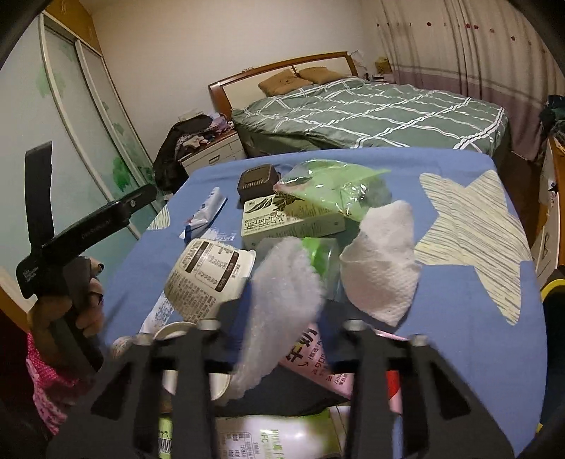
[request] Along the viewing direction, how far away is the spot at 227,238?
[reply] 0.300 meters.
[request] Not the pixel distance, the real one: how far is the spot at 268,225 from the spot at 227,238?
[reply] 0.085 meters.
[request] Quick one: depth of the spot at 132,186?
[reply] 1.213 meters.
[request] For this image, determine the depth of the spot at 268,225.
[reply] 0.242 meters.
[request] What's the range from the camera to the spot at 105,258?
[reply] 0.567 meters.
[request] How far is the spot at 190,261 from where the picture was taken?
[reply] 0.153 meters.
